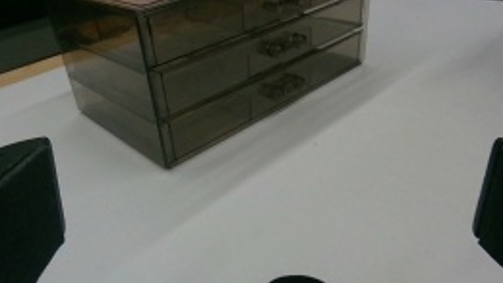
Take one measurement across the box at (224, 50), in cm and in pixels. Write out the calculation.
Actual span ≈ 26.1 cm
Edge pixels: (72, 84), (365, 20)
Span in the image = √((365 − 72)² + (84 − 20)²) = 300 px
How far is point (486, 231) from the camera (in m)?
0.084
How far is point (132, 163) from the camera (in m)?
0.297
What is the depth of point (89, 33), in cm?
28.1
